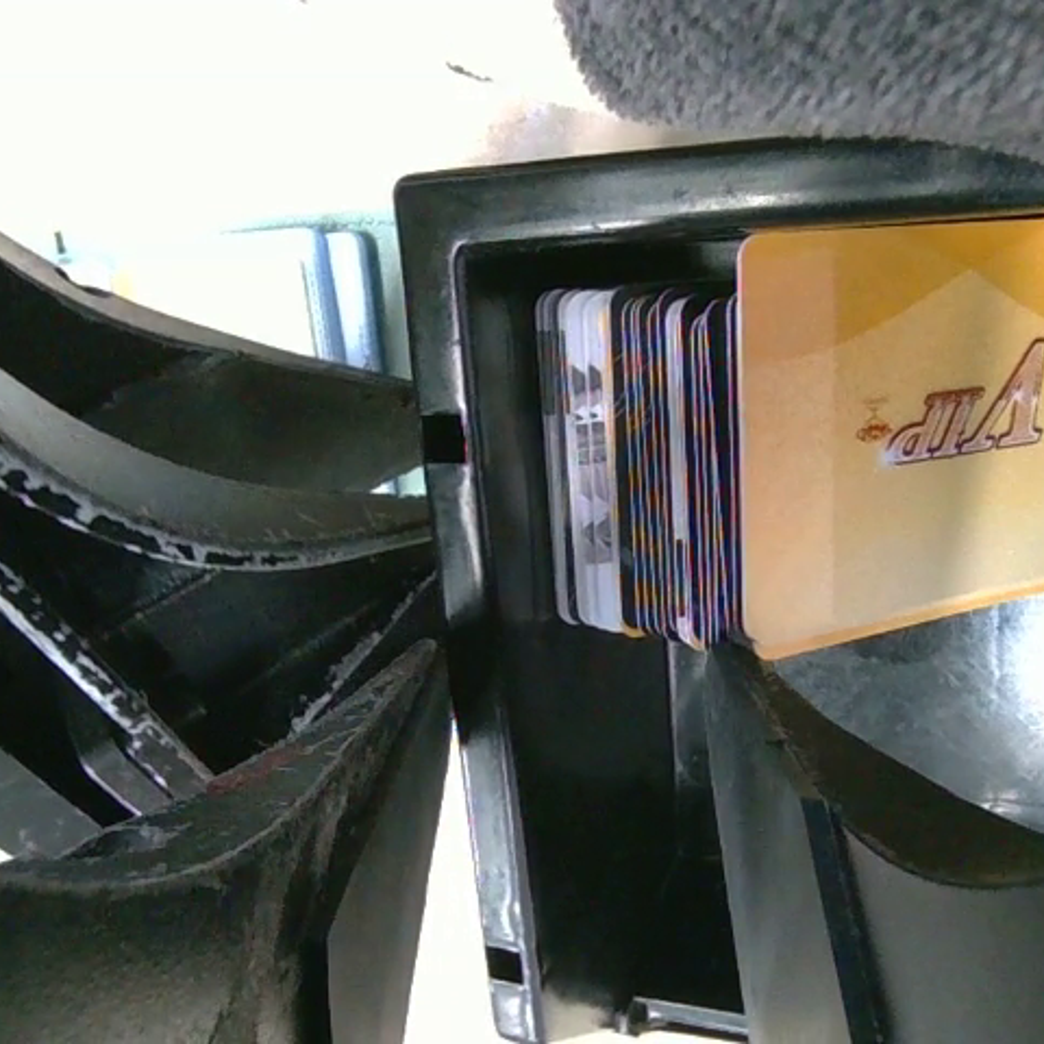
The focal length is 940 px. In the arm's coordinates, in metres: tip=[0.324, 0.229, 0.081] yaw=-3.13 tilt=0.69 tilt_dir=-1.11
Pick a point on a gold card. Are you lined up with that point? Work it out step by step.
Gold card: pixel (975, 353)
Where the gripper would land if lowered straight down: (594, 645)
Offset right in the picture ≈ 0.054 m
Offset up in the picture ≈ 0.048 m
Picture right, in the arm's axes = (cos(yaw), sin(yaw)) = (cos(-3.13), sin(-3.13)) = (-1.000, -0.012)
Picture up, in the arm's axes = (-sin(yaw), cos(yaw)) = (0.012, -1.000)
Move = offset right × picture right + offset up × picture up = 0.054 × (-1.000, -0.012) + 0.048 × (0.012, -1.000) = (-0.053, -0.049) m
New position = tip + move = (0.324, 0.229) + (-0.053, -0.049) = (0.271, 0.180) m
Length of the move = √((-0.053)² + (-0.049)²) = 0.072 m
Lined up (within 0.02 m)? 0.072 ≥ 0.02, so no
